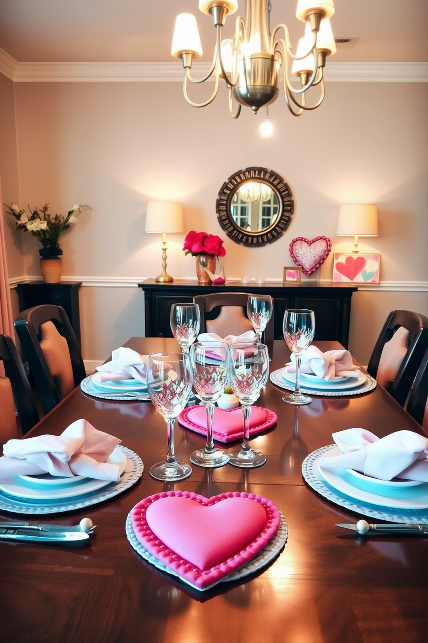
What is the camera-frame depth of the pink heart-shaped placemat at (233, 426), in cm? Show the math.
Opposite edges: (177, 418), (277, 421)
Physical size parallel to the image plane: about 25.0 cm
Size in pixels = sqrt((277 - 177)^2 + (421 - 418)^2) = 100 px
Focal length: about 490 px
Depth = focal length * physical size / size in pixels = 490 * 25.0 / 100 = 122.5 cm
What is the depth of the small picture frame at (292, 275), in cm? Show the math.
Opposite edges: (283, 274), (301, 274)
Physical size parallel to the image plane: about 15.9 cm
Size in pixels = 301 - 283 = 18 px
Depth = focal length * physical size / size in pixels = 490 * 15.9 / 18 = 432.8 cm
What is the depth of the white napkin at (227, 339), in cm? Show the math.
Opposite edges: (197, 339), (257, 336)
Physical size parallel to the image plane: about 23.8 cm
Size in pixels = sqrt((257 - 197)^2 + (339 - 336)^2) = 60 px
Depth = focal length * physical size / size in pixels = 490 * 23.8 / 60 = 194.4 cm
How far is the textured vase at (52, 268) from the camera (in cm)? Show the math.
Opposite edges: (51, 258), (51, 283)
Physical size parallel to the image plane: about 21.4 cm
Size in pixels = 283 - 258 = 25 px
Depth = focal length * physical size / size in pixels = 490 * 21.4 / 25 = 419.4 cm
